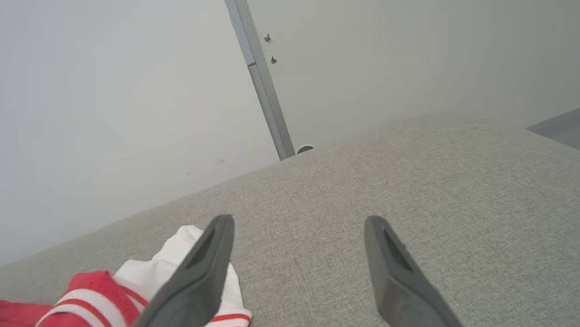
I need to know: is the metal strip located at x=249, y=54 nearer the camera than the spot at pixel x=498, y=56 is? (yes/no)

Yes

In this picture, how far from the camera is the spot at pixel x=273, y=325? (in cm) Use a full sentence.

The range from the camera to the spot at pixel x=273, y=325 is 21.0 centimeters.

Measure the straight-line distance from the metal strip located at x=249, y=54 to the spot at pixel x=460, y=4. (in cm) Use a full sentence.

The distance separating the metal strip located at x=249, y=54 and the spot at pixel x=460, y=4 is roughly 42.2 centimeters.

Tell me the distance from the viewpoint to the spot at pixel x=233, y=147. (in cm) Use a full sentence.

The spot at pixel x=233, y=147 is at a depth of 60.2 centimeters.

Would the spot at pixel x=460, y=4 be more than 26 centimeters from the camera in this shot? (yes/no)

Yes

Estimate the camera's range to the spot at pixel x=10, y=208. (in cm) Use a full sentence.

Along the camera's viewing axis, the spot at pixel x=10, y=208 is 54.6 centimeters out.

